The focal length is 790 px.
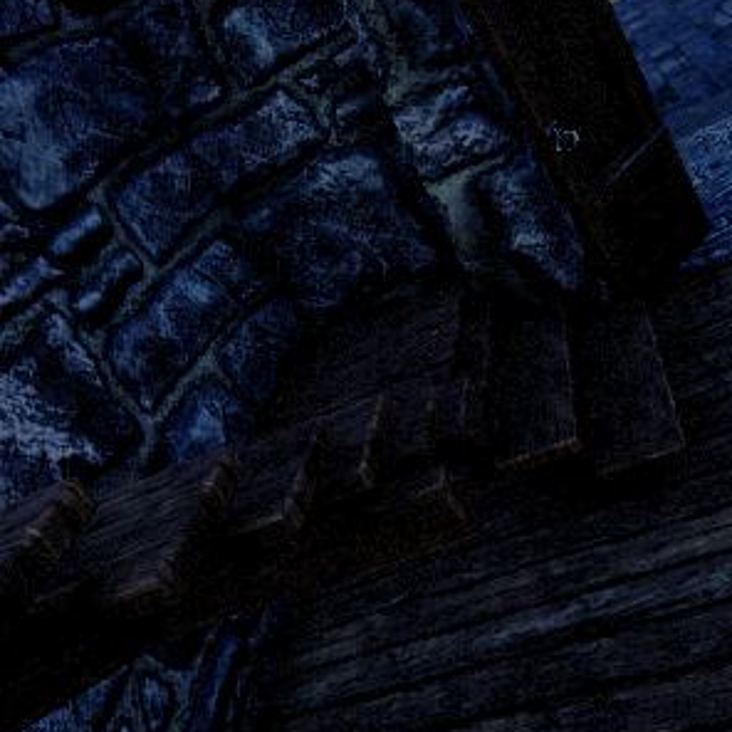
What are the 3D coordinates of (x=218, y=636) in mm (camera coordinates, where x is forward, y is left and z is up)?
(3147, 547, -1000)

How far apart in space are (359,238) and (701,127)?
114 inches

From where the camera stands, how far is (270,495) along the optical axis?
67.3 inches

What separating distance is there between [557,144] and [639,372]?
1.08m

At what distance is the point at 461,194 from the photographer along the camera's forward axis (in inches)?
147

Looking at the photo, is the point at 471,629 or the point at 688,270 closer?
the point at 471,629

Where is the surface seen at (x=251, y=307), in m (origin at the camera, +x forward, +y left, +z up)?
(4.16, 0.59, 0.33)

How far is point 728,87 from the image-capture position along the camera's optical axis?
5.93 meters

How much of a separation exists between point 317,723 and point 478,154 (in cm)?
244

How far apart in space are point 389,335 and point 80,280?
142cm

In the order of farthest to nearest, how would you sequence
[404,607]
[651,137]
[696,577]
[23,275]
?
[651,137], [404,607], [23,275], [696,577]

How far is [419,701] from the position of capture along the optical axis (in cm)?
279

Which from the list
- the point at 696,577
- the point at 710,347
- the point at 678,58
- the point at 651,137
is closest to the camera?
the point at 696,577

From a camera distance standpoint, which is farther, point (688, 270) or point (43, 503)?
point (688, 270)

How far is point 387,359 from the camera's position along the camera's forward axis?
11.8 ft

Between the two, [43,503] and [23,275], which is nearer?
[43,503]

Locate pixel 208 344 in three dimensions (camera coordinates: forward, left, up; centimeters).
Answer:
(375, 73, 12)

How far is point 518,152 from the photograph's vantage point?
367 cm

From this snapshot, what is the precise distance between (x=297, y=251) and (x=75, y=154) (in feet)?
4.24

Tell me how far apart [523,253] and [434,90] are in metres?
0.91

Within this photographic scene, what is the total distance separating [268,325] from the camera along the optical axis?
13.9 ft

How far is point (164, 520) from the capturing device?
4.67 ft

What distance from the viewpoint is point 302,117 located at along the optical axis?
155 inches
